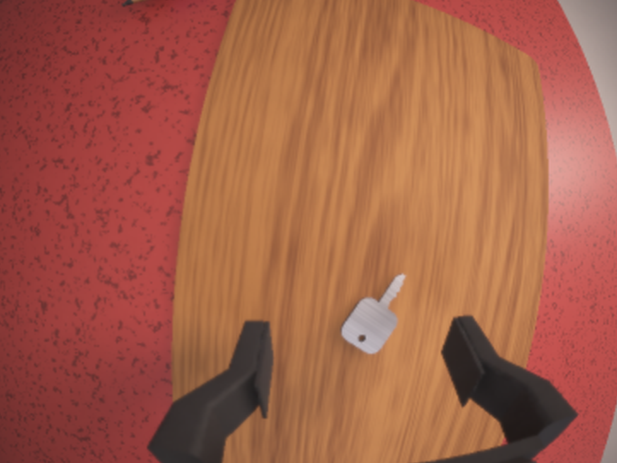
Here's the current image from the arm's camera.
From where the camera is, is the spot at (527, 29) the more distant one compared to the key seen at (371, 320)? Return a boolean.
True

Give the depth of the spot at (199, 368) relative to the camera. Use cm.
It's roughly 13 centimeters from the lens.

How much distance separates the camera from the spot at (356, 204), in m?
The camera is 0.15 meters from the spot at (356, 204).

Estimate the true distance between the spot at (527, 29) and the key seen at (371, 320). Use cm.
That's roughly 26 centimeters.

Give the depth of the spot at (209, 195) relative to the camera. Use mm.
The spot at (209, 195) sits about 137 millimeters away.

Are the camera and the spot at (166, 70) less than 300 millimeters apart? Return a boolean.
True

